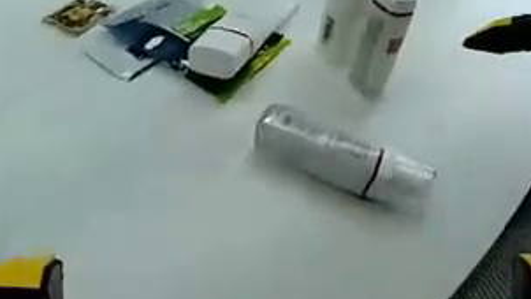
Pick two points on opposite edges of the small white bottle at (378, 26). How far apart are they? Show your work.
True size ~ 3.4 cm
Edge pixels: (364, 21), (404, 36)
Apparent size = sqrt((404 - 364)**2 + (36 - 21)**2) = 43 px
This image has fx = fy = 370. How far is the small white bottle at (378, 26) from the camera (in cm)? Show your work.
Distance = focal length * true size / apparent size = 370 * 3.4 / 43 = 29.3 cm
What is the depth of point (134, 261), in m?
0.180
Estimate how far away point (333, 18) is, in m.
0.333
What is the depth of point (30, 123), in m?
0.232
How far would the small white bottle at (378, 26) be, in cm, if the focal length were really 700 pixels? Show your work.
Distance = focal length * true size / apparent size = 700 * 3.4 / 43 = 55.3 cm
